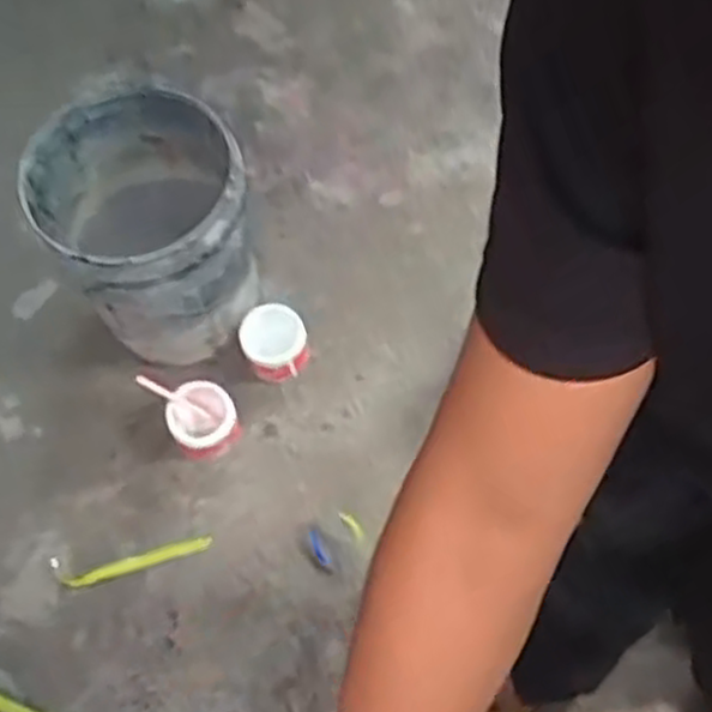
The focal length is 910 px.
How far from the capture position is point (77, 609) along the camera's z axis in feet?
4.652

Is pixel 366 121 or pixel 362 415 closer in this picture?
pixel 362 415

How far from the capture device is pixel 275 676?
1.343 m

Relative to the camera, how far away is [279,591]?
1414 mm

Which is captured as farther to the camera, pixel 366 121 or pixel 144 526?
pixel 366 121

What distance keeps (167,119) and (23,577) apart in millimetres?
750

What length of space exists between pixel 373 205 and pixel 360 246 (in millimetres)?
92

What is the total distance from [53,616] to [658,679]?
3.034ft

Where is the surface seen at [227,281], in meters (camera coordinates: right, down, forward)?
(-0.197, -0.114, 1.392)

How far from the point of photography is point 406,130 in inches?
69.06

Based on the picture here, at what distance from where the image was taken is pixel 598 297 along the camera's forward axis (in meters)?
0.311

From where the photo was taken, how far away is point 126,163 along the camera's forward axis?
1558mm

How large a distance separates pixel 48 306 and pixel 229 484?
1.630 ft

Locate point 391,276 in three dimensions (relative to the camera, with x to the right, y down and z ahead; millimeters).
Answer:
(64, -144, 1647)

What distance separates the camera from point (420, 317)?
1632 millimetres

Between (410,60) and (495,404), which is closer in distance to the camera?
(495,404)

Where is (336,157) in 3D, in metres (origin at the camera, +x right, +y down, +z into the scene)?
(-0.038, -0.380, 1.757)

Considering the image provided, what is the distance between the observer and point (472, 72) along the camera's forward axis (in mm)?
1774

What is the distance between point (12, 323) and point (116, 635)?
0.602 m

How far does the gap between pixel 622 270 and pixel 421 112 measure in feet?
5.060

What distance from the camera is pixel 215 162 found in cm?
146.3

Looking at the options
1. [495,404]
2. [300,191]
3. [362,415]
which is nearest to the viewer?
[495,404]

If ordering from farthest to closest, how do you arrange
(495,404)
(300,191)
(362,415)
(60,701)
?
(300,191) > (362,415) > (60,701) > (495,404)
